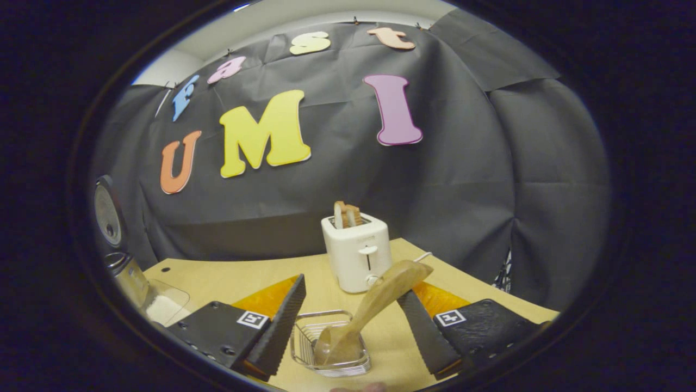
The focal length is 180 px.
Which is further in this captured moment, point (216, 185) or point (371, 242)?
point (216, 185)

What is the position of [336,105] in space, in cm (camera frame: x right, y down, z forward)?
(-2.5, -37.9, 47.1)

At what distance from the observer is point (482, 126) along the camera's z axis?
0.436 m

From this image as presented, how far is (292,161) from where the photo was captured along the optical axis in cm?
50.5

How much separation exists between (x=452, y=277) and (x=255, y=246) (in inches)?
23.89

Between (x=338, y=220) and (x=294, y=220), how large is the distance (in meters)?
0.198

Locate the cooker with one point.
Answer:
(122, 272)

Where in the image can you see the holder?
[354, 370]

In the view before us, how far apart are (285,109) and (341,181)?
1.132 ft

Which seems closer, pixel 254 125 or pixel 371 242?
pixel 371 242

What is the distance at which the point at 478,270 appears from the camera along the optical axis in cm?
49.6

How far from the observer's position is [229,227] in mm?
541

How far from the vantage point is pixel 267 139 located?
497 mm

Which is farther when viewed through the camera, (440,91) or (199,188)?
(199,188)

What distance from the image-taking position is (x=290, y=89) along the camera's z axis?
1.554 ft

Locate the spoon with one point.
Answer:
(375, 305)

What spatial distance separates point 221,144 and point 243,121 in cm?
13.0

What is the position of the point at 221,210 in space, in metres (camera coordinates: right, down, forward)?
(-0.446, -0.005, 0.530)

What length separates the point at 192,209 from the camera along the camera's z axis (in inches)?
20.71

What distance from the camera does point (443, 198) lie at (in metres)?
0.524
